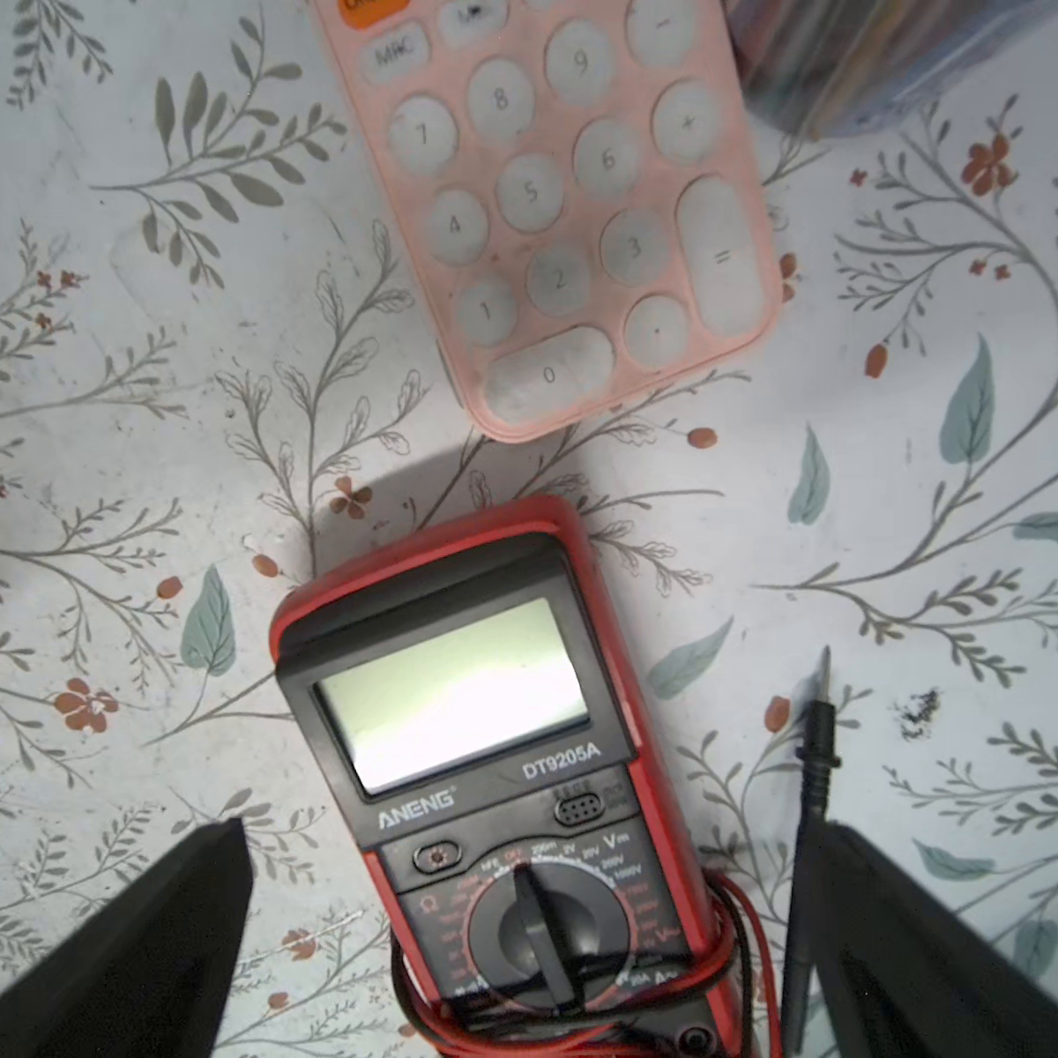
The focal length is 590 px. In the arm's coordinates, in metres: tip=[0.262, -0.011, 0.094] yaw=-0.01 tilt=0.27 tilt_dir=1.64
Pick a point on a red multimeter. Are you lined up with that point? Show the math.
Red multimeter: at (450, 696)
Where the gripper would land: (538, 697)
Gap right in the picture ≈ -0.022 m
Gap up in the picture ≈ 0.000 m
Picture right, in the arm's axes = (cos(yaw), sin(yaw)) = (cos(-0.01), sin(-0.01)) = (1.000, -0.010)
Picture up, in the arm's axes = (-sin(yaw), cos(yaw)) = (0.010, 1.000)
Move = gap right × picture right + gap up × picture up = -0.022 × (1.000, -0.010) + 0.000 × (0.010, 1.000) = (-0.022, 0.000) m
New position = tip + move = (0.262, -0.011) + (-0.022, 0.000) = (0.240, -0.011) m
Length of the move = √((-0.022)² + 0.000²) = 0.022 m
Lined up (within 0.02 m)? 0.022 ≥ 0.02, so no
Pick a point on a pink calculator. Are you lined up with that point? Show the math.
Pink calculator: at (579, 212)
Where the gripper would land: (538, 697)
Gap right in the picture ≈ 0.009 m
Gap up in the picture ≈ 0.111 m
Picture right, in the arm's axes = (cos(yaw), sin(yaw)) = (cos(-0.01), sin(-0.01)) = (1.000, -0.010)
Picture up, in the arm's axes = (-sin(yaw), cos(yaw)) = (0.010, 1.000)
Move = gap right × picture right + gap up × picture up = 0.009 × (1.000, -0.010) + 0.111 × (0.010, 1.000) = (0.010, 0.111) m
New position = tip + move = (0.262, -0.011) + (0.010, 0.111) = (0.272, 0.100) m
Length of the move = √(0.010² + 0.111²) = 0.111 m
Lined up (within 0.02 m)? 0.111 ≥ 0.02, so no
